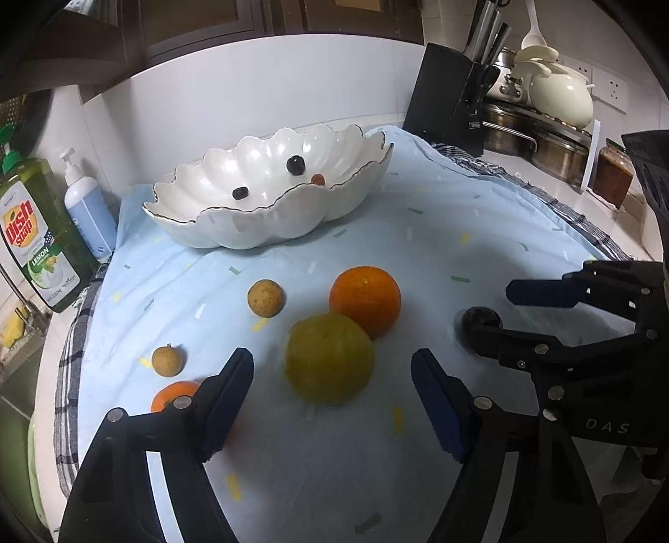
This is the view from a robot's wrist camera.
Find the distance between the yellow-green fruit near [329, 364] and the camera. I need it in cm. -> 11 centimeters
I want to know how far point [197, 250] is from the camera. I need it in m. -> 0.25 meters
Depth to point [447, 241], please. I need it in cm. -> 22 centimeters
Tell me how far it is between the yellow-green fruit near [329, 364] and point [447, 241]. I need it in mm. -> 167 millimeters
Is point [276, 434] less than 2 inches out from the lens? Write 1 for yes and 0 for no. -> 0
